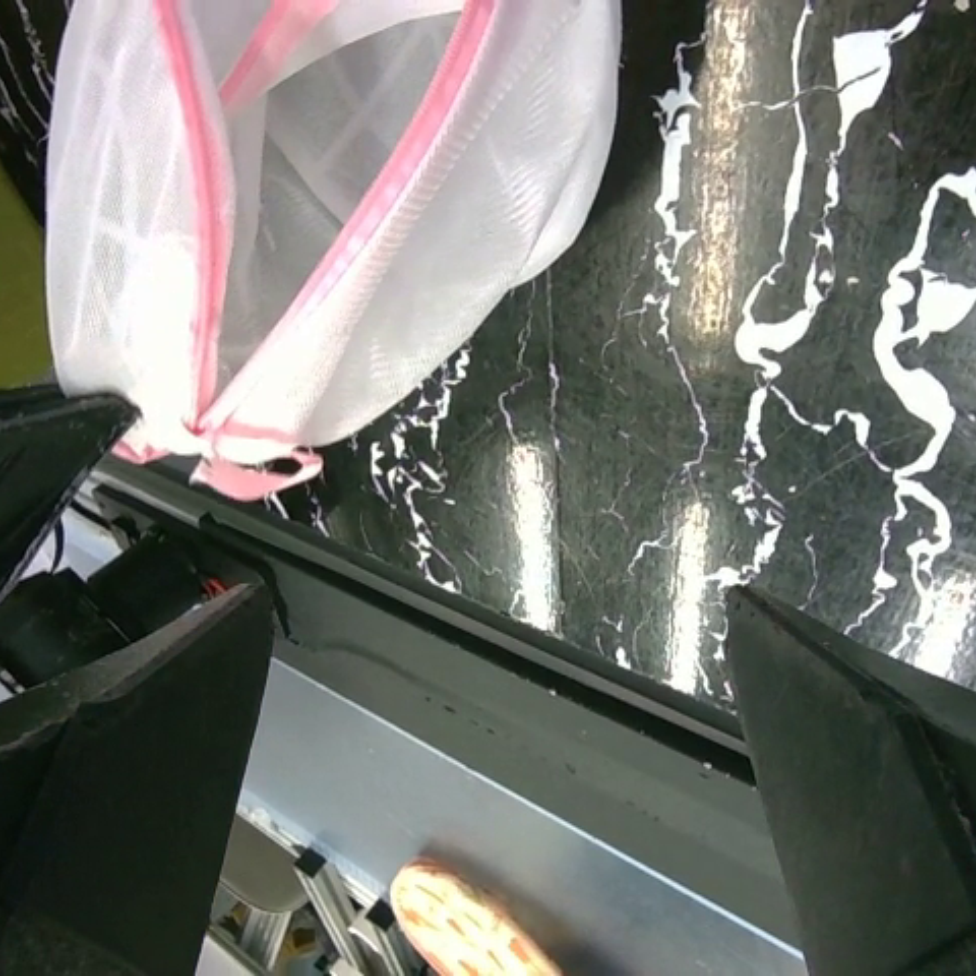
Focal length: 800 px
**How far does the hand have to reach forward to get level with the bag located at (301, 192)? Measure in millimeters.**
I'd say 145 millimeters.

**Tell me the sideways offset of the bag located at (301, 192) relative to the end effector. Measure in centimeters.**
5.9 centimeters left to line up with the bag located at (301, 192).

